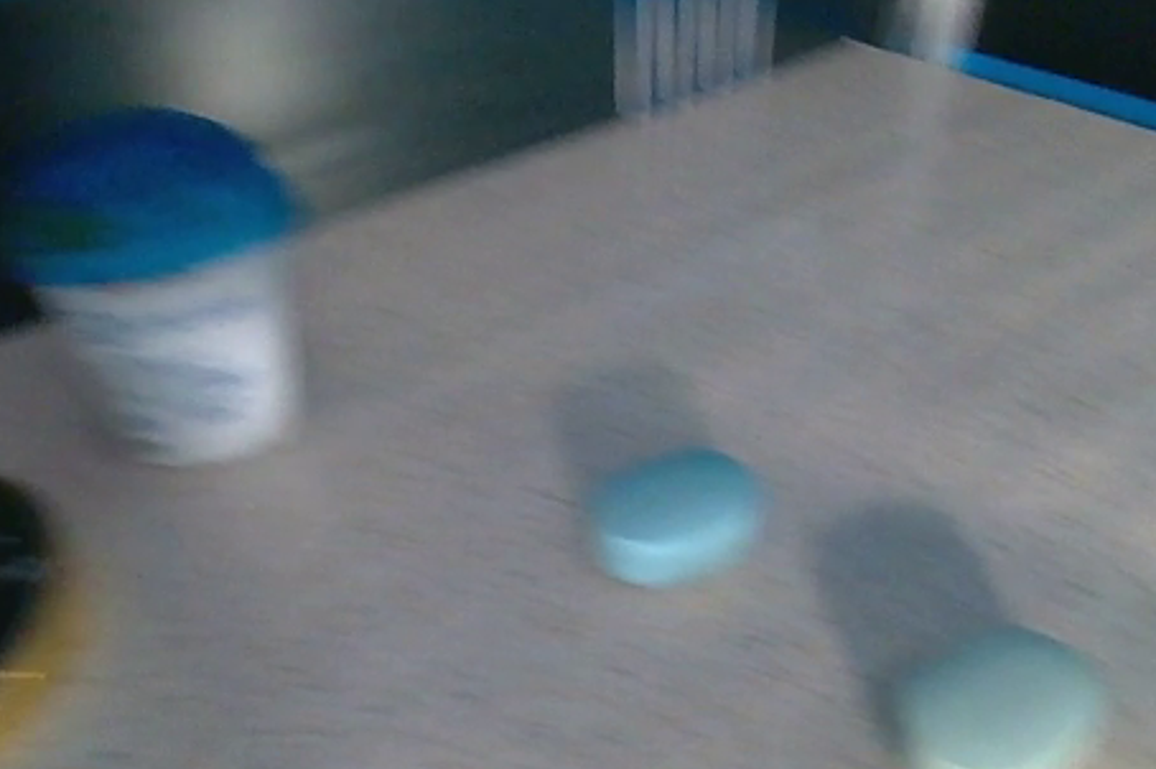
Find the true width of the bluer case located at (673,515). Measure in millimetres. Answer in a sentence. For the bluer case located at (673,515), the width is 60 millimeters.
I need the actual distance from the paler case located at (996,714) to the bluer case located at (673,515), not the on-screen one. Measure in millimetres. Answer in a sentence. The 3D distance between the paler case located at (996,714) and the bluer case located at (673,515) comes to 114 millimeters.
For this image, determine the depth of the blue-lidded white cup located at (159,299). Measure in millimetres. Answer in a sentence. In camera coordinates, the blue-lidded white cup located at (159,299) has a depth of 329 millimeters.
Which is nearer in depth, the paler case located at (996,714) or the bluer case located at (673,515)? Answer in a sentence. Depth-wise, of the paler case located at (996,714) and the bluer case located at (673,515), the nearer is the paler case.
